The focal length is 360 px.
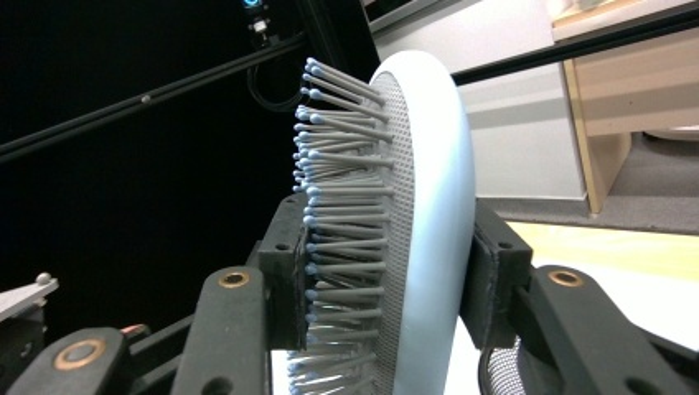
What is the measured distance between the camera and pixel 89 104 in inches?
41.35

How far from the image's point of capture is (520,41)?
1208mm

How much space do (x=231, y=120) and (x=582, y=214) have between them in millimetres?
1402

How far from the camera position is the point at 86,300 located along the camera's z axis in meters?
1.095

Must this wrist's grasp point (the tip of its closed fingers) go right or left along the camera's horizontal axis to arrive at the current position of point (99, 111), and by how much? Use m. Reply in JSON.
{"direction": "left", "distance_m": 0.734}

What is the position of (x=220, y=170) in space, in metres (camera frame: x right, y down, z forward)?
(-0.477, -0.101, 1.331)

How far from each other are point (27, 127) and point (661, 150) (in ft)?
7.606

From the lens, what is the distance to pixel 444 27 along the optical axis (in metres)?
1.364

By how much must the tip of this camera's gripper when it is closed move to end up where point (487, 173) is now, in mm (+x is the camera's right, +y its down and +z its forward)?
(601, -111, 1461)

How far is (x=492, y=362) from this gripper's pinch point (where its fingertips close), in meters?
0.157

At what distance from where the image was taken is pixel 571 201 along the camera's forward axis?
4.574 ft

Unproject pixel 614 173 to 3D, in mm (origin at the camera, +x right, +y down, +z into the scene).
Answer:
(1115, -100, 1493)

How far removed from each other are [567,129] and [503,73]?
433 mm

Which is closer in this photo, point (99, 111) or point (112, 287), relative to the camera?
point (99, 111)

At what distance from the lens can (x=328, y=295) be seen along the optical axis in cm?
8.2

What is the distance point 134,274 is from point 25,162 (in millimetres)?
439

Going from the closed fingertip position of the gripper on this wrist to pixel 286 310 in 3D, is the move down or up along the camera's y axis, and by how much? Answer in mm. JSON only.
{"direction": "down", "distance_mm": 17}

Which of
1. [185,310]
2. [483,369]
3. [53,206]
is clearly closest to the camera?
[483,369]

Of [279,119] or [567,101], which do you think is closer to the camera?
[567,101]

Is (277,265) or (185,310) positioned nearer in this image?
(277,265)

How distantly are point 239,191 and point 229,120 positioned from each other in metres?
0.270

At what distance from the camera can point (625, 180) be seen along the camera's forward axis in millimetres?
1475

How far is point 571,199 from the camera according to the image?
1391mm

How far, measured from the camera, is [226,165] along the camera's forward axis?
1345mm

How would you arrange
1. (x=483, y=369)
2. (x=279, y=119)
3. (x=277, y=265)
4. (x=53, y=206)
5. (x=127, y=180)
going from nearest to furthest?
1. (x=277, y=265)
2. (x=483, y=369)
3. (x=53, y=206)
4. (x=127, y=180)
5. (x=279, y=119)

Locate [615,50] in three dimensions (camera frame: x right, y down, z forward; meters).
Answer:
(0.811, -0.448, 1.079)

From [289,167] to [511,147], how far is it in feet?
2.992
